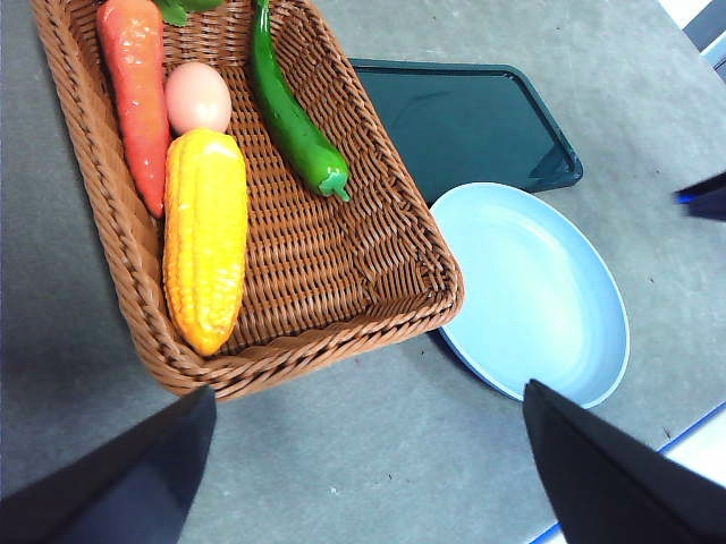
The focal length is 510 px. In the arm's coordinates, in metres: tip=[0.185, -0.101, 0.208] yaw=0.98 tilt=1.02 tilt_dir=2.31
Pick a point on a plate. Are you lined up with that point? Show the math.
Plate: at (532, 295)
Where the gripper would land if lowered vertically: (239, 528)
Gap right in the picture ≈ 0.221 m
Gap up in the picture ≈ 0.191 m
Picture right, in the arm's axes = (cos(yaw), sin(yaw)) = (cos(0.98), sin(0.98)) = (0.557, 0.830)
Picture up, in the arm's axes = (-sin(yaw), cos(yaw)) = (-0.830, 0.557)
Move = gap right × picture right + gap up × picture up = 0.221 × (0.557, 0.830) + 0.191 × (-0.830, 0.557) = (-0.035, 0.290) m
Goal = tip + move = (0.185, -0.101) + (-0.035, 0.290) = (0.150, 0.189) m
Distance to move = √((-0.035)² + 0.290²) = 0.292 m
Lined up (within 0.02 m)? 0.292 ≥ 0.02, so no
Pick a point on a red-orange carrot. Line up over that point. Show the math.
Red-orange carrot: at (136, 91)
Where the gripper would land if lowered vertically: (239, 528)
Gap right in the picture ≈ -0.105 m
Gap up in the picture ≈ 0.223 m
Picture right, in the arm's axes = (cos(yaw), sin(yaw)) = (cos(0.98), sin(0.98)) = (0.557, 0.830)
Picture up, in the arm's axes = (-sin(yaw), cos(yaw)) = (-0.830, 0.557)
Move = gap right × picture right + gap up × picture up = -0.105 × (0.557, 0.830) + 0.223 × (-0.830, 0.557) = (-0.244, 0.037) m
Goal = tip + move = (0.185, -0.101) + (-0.244, 0.037) = (-0.059, -0.064) m
Distance to move = √((-0.244)² + 0.037²) = 0.247 m
Already lined up (within 0.02 m)? 0.247 ≥ 0.02, so no
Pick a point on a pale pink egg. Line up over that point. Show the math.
Pale pink egg: at (197, 98)
Where the gripper would land if lowered vertically: (239, 528)
Gap right in the picture ≈ -0.072 m
Gap up in the picture ≈ 0.237 m
Picture right, in the arm's axes = (cos(yaw), sin(yaw)) = (cos(0.98), sin(0.98)) = (0.557, 0.830)
Picture up, in the arm's axes = (-sin(yaw), cos(yaw)) = (-0.830, 0.557)
Move = gap right × picture right + gap up × picture up = -0.072 × (0.557, 0.830) + 0.237 × (-0.830, 0.557) = (-0.237, 0.072) m
Goal = tip + move = (0.185, -0.101) + (-0.237, 0.072) = (-0.052, -0.029) m
Distance to move = √((-0.237)² + 0.072²) = 0.248 m
Already lined up (within 0.02 m)? 0.248 ≥ 0.02, so no
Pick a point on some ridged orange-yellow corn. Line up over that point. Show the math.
Ridged orange-yellow corn: at (204, 238)
Where the gripper would land if lowered vertically: (239, 528)
Gap right in the picture ≈ -0.048 m
Gap up in the picture ≈ 0.128 m
Picture right, in the arm's axes = (cos(yaw), sin(yaw)) = (cos(0.98), sin(0.98)) = (0.557, 0.830)
Picture up, in the arm's axes = (-sin(yaw), cos(yaw)) = (-0.830, 0.557)
Move = gap right × picture right + gap up × picture up = -0.048 × (0.557, 0.830) + 0.128 × (-0.830, 0.557) = (-0.133, 0.031) m
Goal = tip + move = (0.185, -0.101) + (-0.133, 0.031) = (0.052, -0.070) m
Distance to move = √((-0.133)² + 0.031²) = 0.137 m
Already lined up (within 0.02 m)? 0.137 ≥ 0.02, so no
